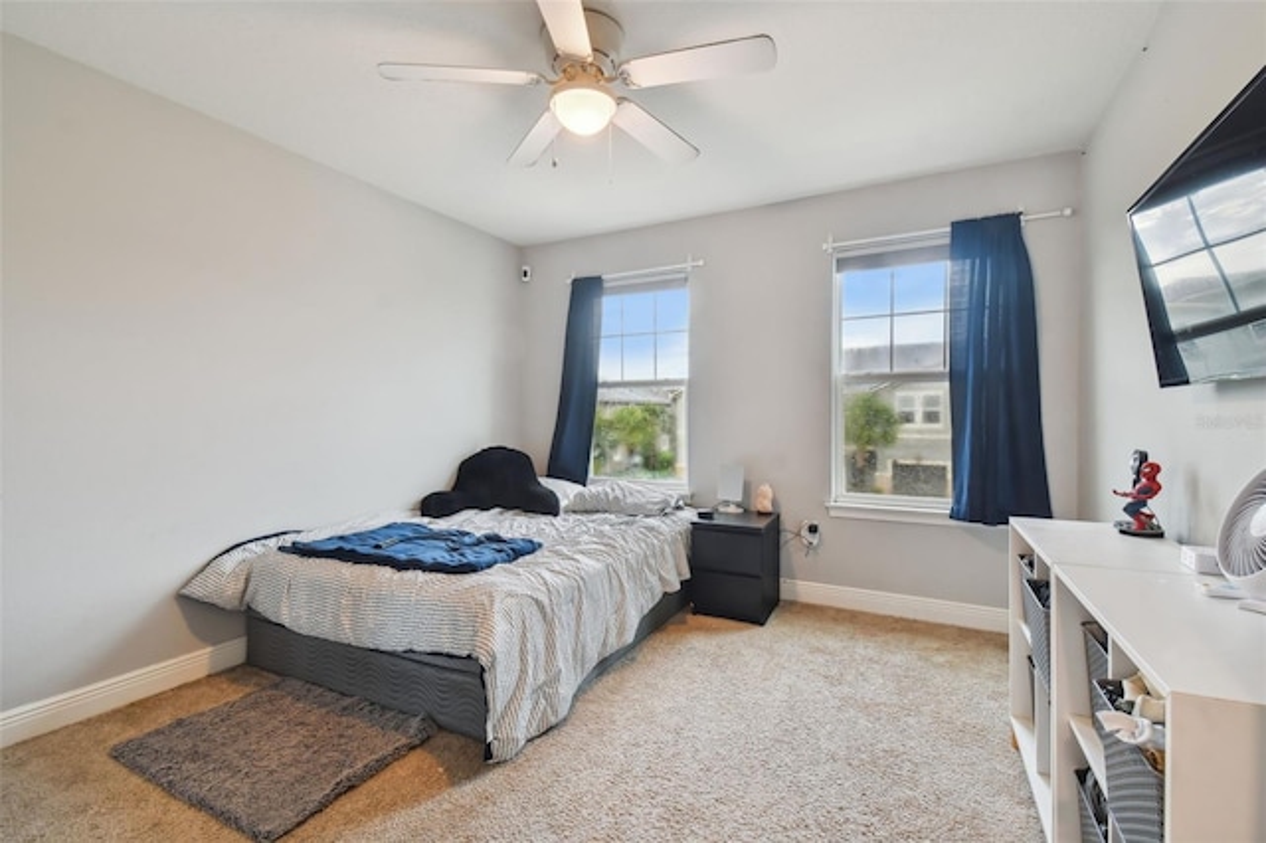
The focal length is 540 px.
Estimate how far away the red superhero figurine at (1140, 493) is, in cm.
170.0
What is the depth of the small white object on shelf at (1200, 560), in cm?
126.6
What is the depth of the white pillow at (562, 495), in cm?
371.1
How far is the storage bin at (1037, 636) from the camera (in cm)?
159.1
